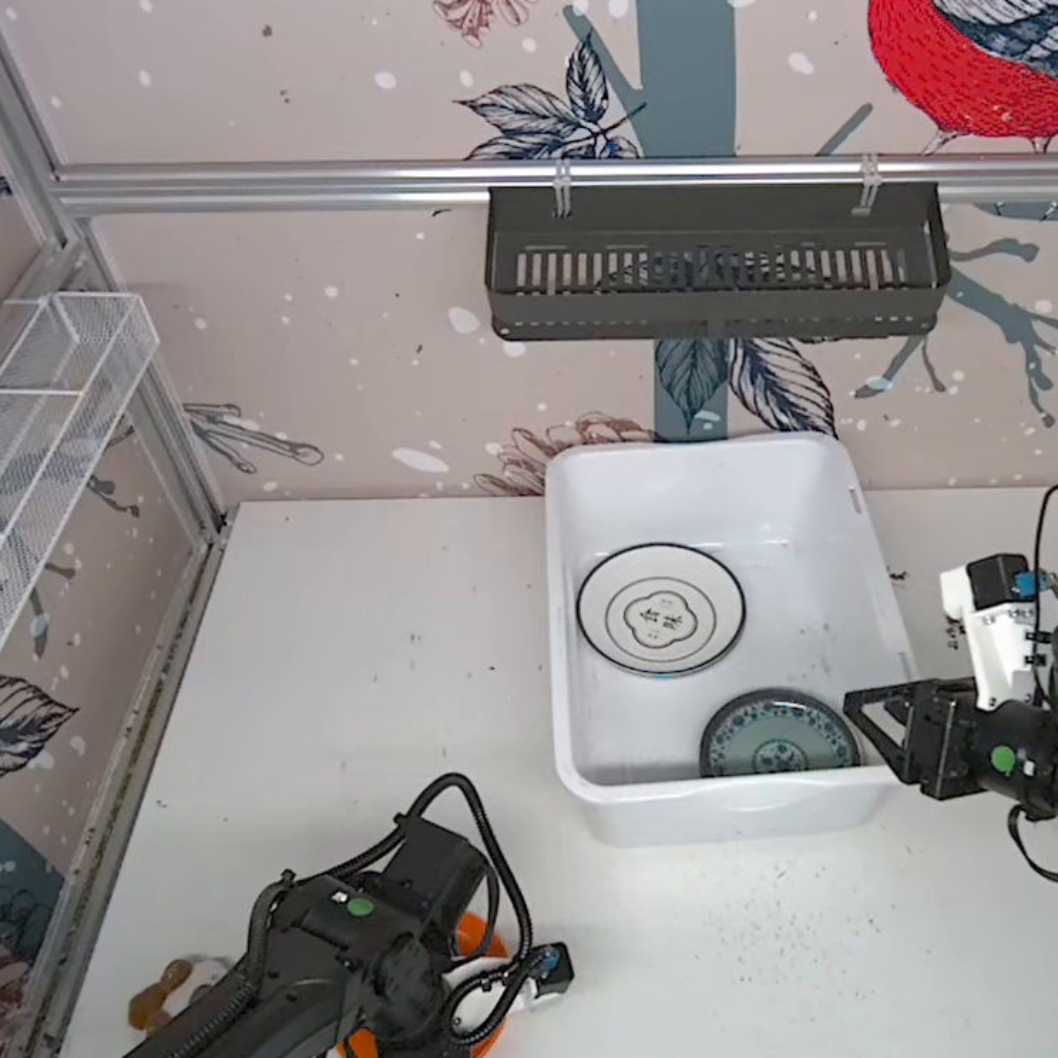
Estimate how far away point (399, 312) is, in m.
1.081
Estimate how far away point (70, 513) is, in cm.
80.7
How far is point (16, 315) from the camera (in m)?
0.897
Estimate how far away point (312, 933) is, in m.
0.595
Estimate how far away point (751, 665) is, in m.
1.089
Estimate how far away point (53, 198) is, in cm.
93.3
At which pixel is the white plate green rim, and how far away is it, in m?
(648, 608), 1.111 m
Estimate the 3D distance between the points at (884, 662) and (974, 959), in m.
0.264
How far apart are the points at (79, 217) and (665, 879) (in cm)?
82.3
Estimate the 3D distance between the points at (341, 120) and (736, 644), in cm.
62.1
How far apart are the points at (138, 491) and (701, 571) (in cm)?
62.9
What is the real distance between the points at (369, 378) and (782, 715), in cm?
58.1
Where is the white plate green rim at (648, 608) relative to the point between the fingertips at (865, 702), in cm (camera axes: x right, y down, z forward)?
-14.9, -6.0, 40.0
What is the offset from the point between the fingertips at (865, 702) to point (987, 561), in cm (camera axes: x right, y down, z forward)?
5.5, -9.4, -8.9
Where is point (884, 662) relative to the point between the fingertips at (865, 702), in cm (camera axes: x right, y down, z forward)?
6.0, -1.4, 20.4
